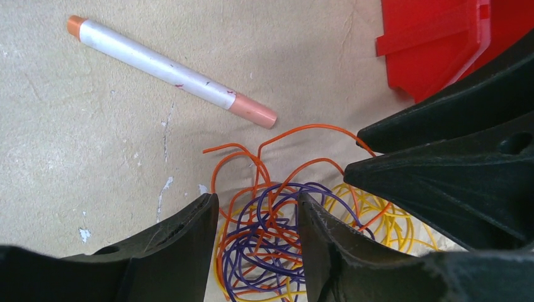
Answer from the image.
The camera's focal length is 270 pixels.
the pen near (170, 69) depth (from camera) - 152 millimetres
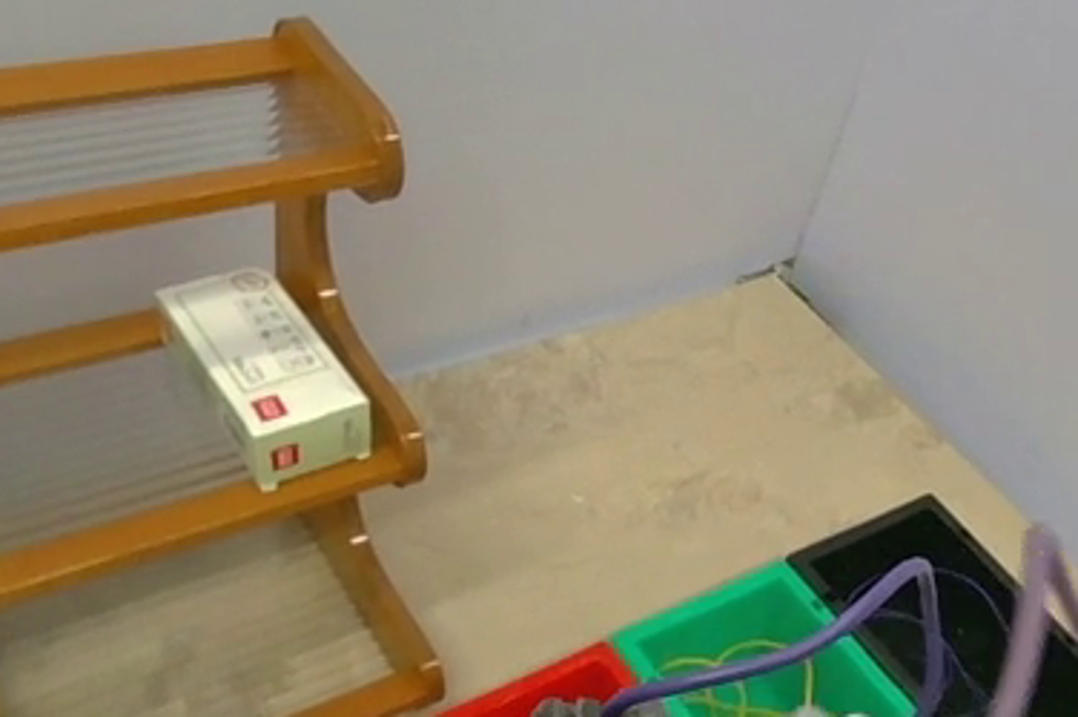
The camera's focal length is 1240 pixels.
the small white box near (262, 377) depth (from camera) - 547 millimetres
